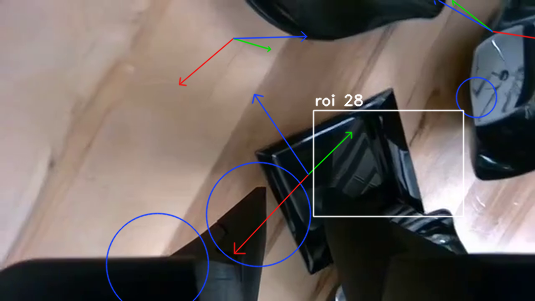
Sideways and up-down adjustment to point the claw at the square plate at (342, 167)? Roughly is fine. Move the gripper 2 cm to the right and 1 cm up.
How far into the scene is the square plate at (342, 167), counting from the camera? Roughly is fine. It's about 11 cm away.
